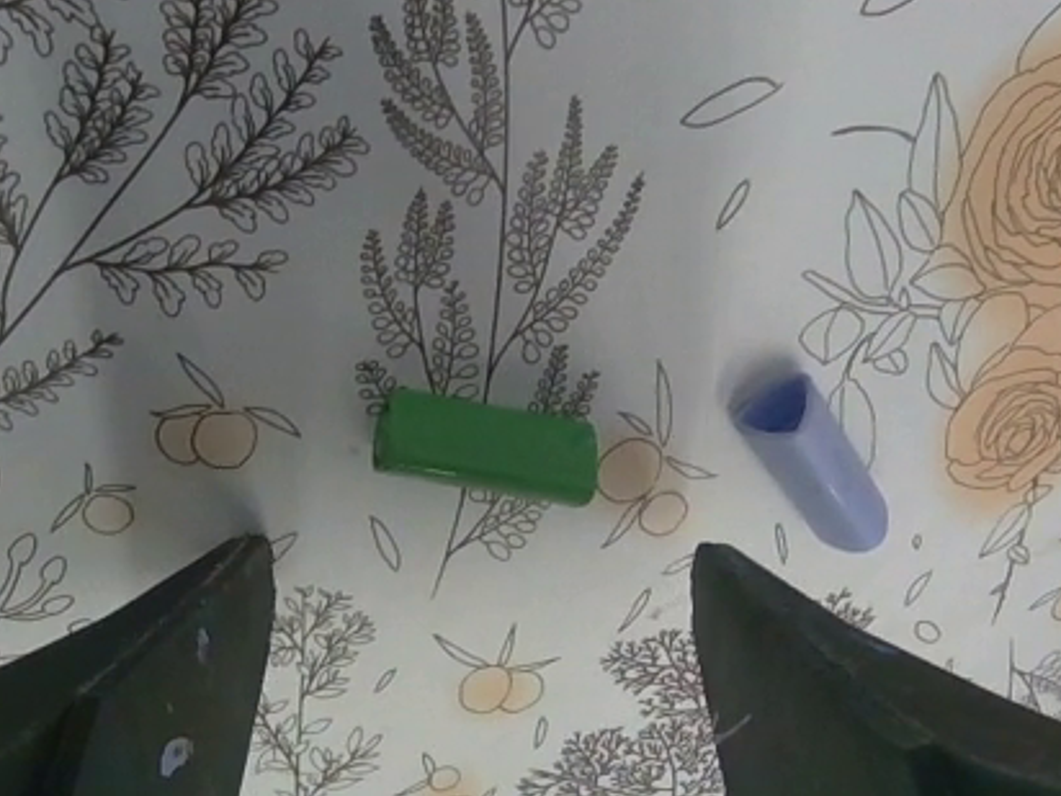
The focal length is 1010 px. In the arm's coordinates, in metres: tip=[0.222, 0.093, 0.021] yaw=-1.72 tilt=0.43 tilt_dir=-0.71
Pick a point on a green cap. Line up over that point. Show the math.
Green cap: pixel (459, 441)
Going straight down, the gripper lands at: (466, 537)
Error right in the picture ≈ -0.002 m
Error up in the picture ≈ 0.021 m
Picture right, in the arm's axes = (cos(yaw), sin(yaw)) = (cos(-1.72), sin(-1.72)) = (-0.149, -0.989)
Picture up, in the arm's axes = (-sin(yaw), cos(yaw)) = (0.989, -0.149)
Move = error right * picture right + error up * picture up = -0.002 * (-0.149, -0.989) + 0.021 * (0.989, -0.149) = (0.021, -0.001) m
Goal = tip + move = (0.222, 0.093) + (0.021, -0.001) = (0.243, 0.092) m
Distance to move = sqrt(0.021^2 + (-0.001)^2) = 0.021 m
Lined up already (within 0.02 m)? 0.021 >= 0.02, so no
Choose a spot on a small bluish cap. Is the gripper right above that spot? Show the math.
Small bluish cap: pixel (784, 421)
Going straight down, the gripper lands at: (466, 537)
Error right in the picture ≈ 0.048 m
Error up in the picture ≈ 0.017 m
Picture right, in the arm's axes = (cos(yaw), sin(yaw)) = (cos(-1.72), sin(-1.72)) = (-0.149, -0.989)
Picture up, in the arm's axes = (-sin(yaw), cos(yaw)) = (0.989, -0.149)
Move = error right * picture right + error up * picture up = 0.048 * (-0.149, -0.989) + 0.017 * (0.989, -0.149) = (0.010, -0.050) m
Goal = tip + move = (0.222, 0.093) + (0.010, -0.050) = (0.232, 0.043) m
Distance to move = sqrt(0.010^2 + (-0.050)^2) = 0.051 m
Lined up (within 0.02 m)? 0.051 >= 0.02, so no
